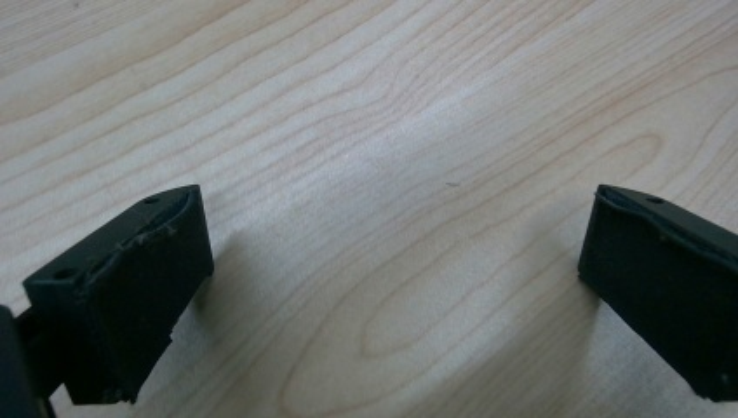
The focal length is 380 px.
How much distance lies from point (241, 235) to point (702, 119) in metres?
0.139

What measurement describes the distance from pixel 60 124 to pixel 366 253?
100mm

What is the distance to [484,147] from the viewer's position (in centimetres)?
10.9

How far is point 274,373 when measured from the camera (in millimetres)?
87

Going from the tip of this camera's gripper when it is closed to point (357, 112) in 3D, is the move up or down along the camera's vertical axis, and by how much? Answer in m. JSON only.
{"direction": "up", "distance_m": 0.025}

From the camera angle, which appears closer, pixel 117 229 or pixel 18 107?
pixel 117 229

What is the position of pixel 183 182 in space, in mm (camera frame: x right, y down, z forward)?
(-52, -8, 106)

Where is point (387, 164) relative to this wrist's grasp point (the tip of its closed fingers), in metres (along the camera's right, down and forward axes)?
(0.000, -0.008, -0.001)

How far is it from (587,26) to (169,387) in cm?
16.3

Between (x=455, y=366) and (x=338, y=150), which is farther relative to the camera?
(x=338, y=150)

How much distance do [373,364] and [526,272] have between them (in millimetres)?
45

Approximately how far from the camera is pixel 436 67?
0.120 meters

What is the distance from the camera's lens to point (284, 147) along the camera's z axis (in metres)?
0.109

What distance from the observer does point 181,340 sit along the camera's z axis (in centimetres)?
9.0

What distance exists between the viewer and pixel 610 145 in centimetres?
11.0

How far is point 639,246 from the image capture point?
7.0 centimetres

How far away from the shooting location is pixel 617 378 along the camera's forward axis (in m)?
0.086

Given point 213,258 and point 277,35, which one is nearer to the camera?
point 213,258

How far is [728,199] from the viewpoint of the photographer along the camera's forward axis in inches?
4.08

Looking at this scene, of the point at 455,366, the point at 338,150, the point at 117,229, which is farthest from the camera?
the point at 338,150

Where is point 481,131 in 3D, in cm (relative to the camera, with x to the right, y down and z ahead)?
(3.3, -2.3, 11.1)

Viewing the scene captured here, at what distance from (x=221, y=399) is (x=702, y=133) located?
0.150m

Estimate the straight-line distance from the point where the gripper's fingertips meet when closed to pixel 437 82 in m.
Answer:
0.040

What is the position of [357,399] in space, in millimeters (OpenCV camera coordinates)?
(-3, 43, 85)

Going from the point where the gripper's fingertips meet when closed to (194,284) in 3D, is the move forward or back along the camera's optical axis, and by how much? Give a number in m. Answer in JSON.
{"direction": "back", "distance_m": 0.030}

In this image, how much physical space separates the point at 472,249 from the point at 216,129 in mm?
81

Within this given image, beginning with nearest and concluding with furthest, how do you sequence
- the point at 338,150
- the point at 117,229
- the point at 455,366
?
the point at 117,229 → the point at 455,366 → the point at 338,150
